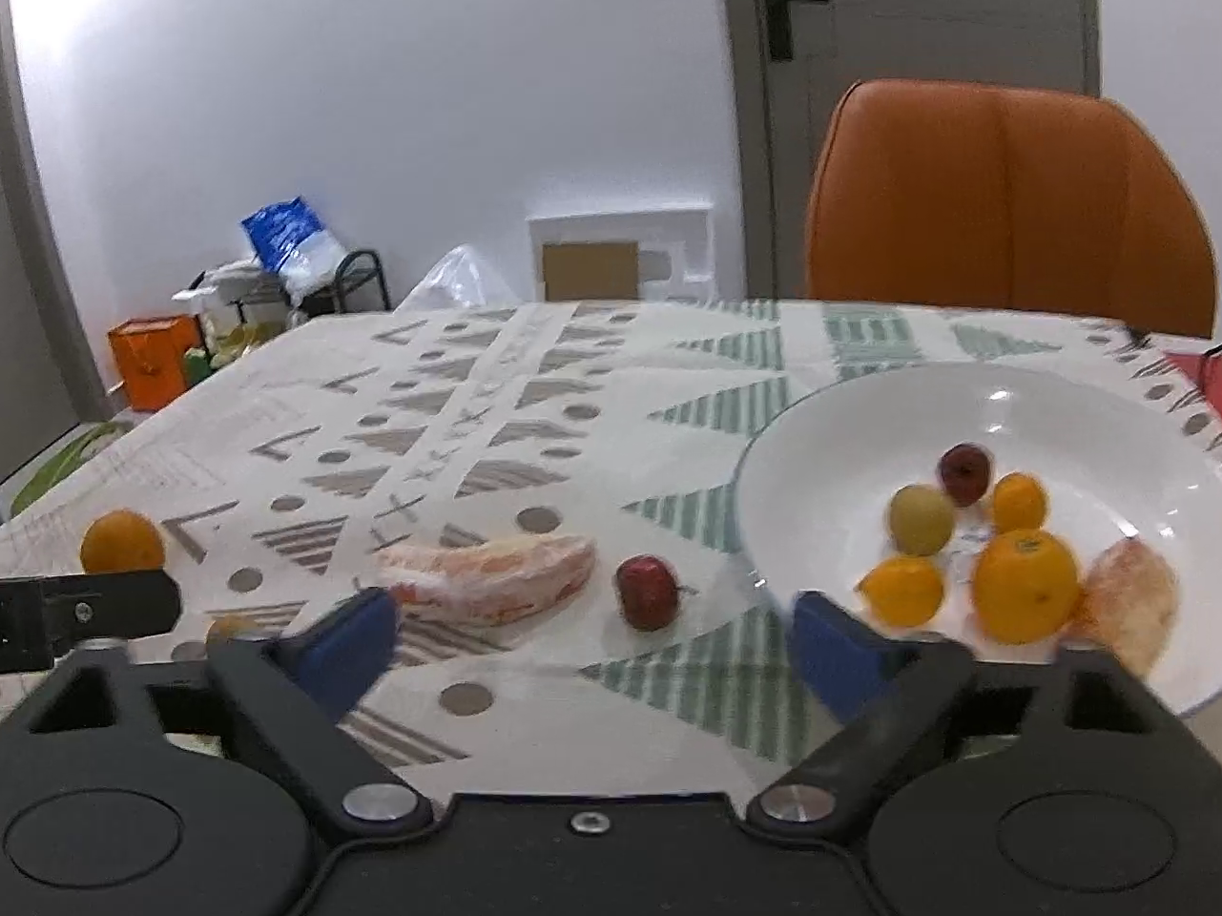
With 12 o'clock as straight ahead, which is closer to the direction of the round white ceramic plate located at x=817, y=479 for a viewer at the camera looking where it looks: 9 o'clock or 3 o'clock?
3 o'clock
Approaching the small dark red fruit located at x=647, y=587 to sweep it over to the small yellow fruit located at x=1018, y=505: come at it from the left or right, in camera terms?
left
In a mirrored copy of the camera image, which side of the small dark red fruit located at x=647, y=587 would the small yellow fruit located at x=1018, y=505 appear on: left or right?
left
